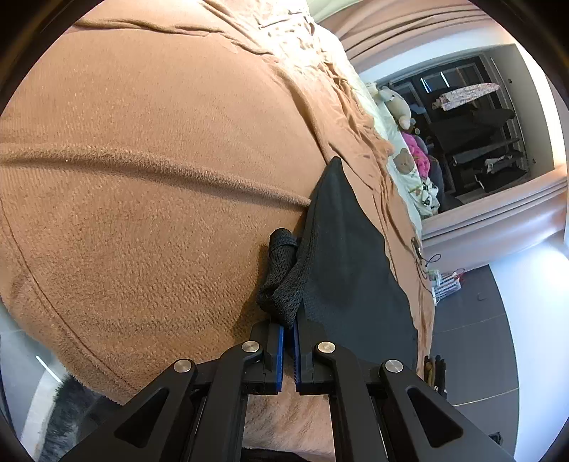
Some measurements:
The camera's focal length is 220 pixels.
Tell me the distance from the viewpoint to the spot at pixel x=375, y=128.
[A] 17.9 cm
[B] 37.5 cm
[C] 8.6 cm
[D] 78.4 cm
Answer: [D] 78.4 cm
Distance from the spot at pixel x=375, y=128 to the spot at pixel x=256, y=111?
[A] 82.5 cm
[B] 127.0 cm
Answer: [A] 82.5 cm
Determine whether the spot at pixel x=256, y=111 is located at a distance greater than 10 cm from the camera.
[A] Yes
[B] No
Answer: [A] Yes
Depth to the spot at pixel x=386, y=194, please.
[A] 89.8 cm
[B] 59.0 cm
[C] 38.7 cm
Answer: [B] 59.0 cm
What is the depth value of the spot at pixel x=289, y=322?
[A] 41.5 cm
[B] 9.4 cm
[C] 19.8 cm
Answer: [B] 9.4 cm
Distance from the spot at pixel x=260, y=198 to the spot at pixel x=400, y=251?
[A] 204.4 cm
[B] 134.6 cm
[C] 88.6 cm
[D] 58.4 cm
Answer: [D] 58.4 cm
